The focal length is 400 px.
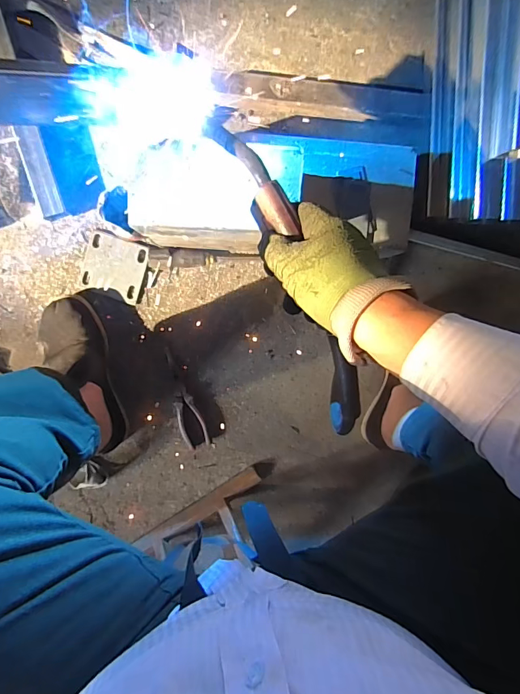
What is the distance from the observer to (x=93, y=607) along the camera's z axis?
33.2 cm

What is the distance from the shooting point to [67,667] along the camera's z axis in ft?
1.000

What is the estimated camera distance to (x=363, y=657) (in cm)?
21.8

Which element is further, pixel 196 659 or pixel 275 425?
pixel 275 425

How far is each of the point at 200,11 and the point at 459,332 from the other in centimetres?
73.0

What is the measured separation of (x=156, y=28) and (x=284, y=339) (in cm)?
57.6

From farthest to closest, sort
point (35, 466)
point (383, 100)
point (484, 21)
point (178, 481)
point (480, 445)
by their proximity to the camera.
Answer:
point (178, 481)
point (383, 100)
point (484, 21)
point (35, 466)
point (480, 445)

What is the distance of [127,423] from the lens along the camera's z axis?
748 millimetres

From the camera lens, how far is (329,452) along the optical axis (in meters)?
0.807

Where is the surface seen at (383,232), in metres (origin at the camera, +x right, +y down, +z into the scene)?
(0.188, -0.173, 0.611)

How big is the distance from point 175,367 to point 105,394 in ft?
0.429

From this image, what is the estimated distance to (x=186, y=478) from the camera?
0.787 metres

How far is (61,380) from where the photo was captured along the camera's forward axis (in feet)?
1.931

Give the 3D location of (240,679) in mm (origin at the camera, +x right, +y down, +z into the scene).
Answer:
(-11, 181, 219)

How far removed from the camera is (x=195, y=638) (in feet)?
0.839

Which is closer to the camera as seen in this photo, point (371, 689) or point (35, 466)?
point (371, 689)

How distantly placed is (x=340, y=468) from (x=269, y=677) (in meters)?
0.629

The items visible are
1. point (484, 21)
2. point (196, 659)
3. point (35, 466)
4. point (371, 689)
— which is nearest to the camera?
point (371, 689)

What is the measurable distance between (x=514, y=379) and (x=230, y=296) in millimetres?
551

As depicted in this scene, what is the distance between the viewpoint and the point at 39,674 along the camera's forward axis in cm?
29.2

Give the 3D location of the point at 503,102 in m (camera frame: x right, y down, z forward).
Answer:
(0.345, -0.346, 0.571)

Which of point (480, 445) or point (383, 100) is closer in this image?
point (480, 445)

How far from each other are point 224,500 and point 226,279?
41.8cm
